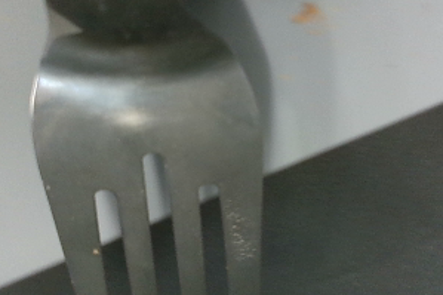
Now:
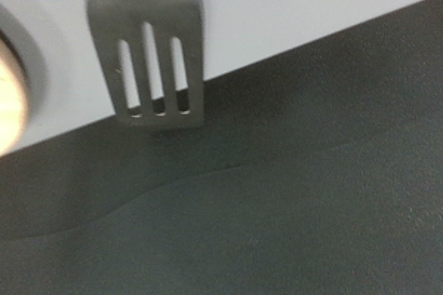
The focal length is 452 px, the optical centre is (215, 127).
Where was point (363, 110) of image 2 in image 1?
[364, 225]
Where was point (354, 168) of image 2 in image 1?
out of view
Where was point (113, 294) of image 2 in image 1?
out of view
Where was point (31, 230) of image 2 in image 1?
out of view
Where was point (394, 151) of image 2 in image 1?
[414, 283]
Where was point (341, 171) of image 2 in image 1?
out of view
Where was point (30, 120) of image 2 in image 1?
out of view
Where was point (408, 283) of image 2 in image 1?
out of view
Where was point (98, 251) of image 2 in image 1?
out of view
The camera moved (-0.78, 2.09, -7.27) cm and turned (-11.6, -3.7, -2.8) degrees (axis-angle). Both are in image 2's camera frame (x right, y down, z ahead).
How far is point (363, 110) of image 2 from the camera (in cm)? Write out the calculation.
In image 1: (364, 225)
Lens distortion: small
Without the rotation = (364, 225) rotated by (11.6, 3.7, 2.8) degrees = (390, 141)
Shift in y = 141 - 110 = 31 px
Pixels from centre = 141 - 127 = 14 px
Depth = (focal length * move down - pixels from centre * move ahead) / shift = (452 * 2.09 - 14 * (-7.27)) / 31 = (944.68 - (-101.78)) / 31 = 1046.46 / 31 = 33.8 cm
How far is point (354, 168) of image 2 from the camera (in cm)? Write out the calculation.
In image 1: out of view, so can't triangulate
Depth by eye ~ 32.1 cm
